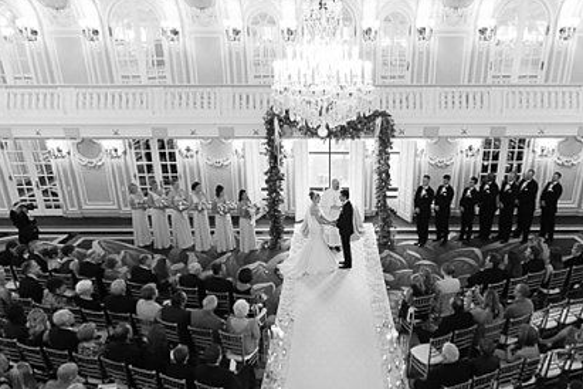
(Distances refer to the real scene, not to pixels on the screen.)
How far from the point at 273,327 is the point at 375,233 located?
6170mm

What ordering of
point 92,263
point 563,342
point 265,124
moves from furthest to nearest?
point 265,124 > point 92,263 > point 563,342

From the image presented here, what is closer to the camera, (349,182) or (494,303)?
(494,303)

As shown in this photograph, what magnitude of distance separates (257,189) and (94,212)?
5.72m

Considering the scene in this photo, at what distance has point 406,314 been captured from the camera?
8.98 m

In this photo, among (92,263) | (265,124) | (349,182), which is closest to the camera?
(92,263)

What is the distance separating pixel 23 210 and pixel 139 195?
2.93 metres

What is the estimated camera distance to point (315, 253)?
1125cm

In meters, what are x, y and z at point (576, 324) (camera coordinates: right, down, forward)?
(5.13, 2.34, 8.02)

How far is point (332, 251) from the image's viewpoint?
458 inches

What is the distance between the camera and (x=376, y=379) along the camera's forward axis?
7.47 meters

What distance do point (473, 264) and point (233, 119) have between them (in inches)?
325

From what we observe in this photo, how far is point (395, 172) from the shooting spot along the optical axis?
1628 centimetres

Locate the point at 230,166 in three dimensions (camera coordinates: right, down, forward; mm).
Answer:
(-1982, -888, 16331)

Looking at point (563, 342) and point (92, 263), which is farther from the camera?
point (92, 263)

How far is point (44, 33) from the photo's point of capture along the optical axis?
1585cm

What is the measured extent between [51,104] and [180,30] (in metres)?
4.54

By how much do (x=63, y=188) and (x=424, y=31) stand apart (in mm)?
13011

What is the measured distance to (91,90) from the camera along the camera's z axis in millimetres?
15448

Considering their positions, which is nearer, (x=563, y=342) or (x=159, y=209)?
(x=563, y=342)

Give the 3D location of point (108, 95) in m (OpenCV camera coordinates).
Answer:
(-5.51, -2.96, 15.36)

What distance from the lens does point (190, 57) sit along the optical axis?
628 inches

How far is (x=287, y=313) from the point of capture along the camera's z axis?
9.66m
